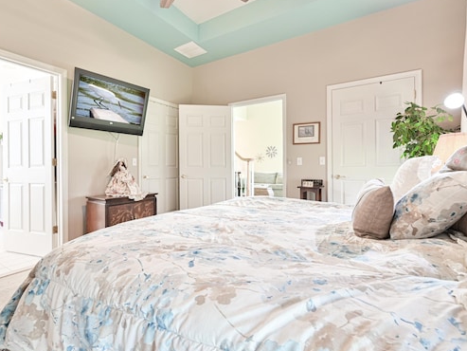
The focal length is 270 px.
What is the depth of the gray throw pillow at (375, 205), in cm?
115.0
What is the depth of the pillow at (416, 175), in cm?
156.4
